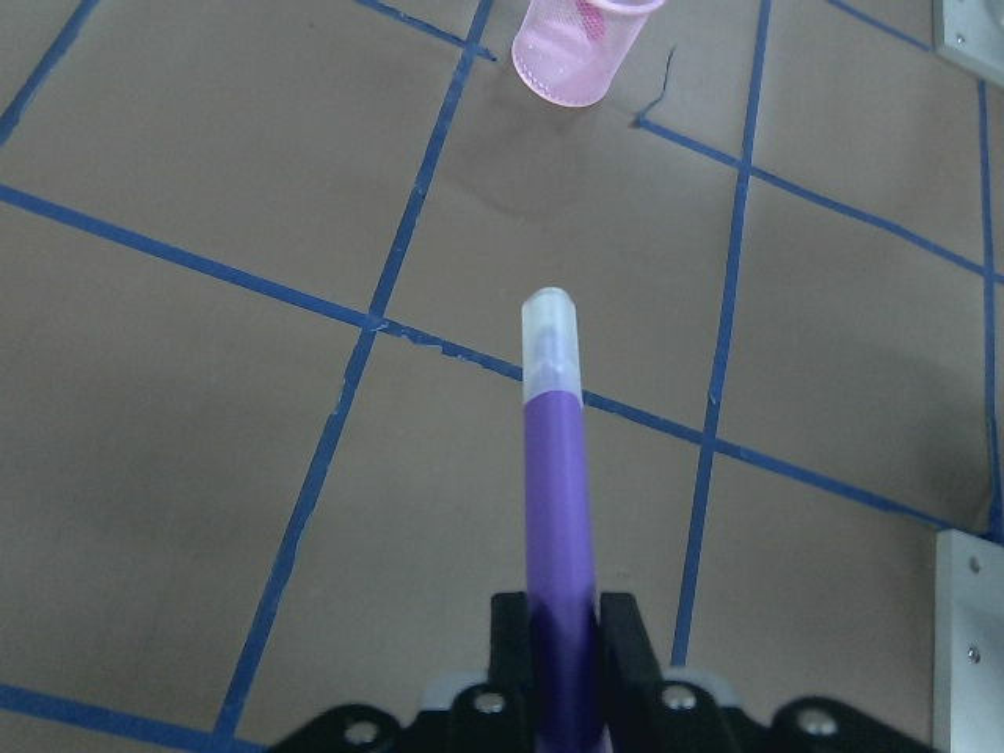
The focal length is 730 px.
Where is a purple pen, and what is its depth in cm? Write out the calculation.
Position in the image: (559, 520)
Endpoints: (526, 523), (590, 518)
Span in pixels = √((590 − 526)² + (523 − 518)²) = 64 px
True span ≈ 1.5 cm
Distance = focal length × true span ÷ span in pixels = 730 × 1.5 ÷ 64 = 17.1 cm
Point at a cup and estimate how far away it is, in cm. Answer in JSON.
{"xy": [581, 47], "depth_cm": 50.0}
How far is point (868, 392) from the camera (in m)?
0.565
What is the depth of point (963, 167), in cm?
68.4
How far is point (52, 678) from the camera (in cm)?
35.3
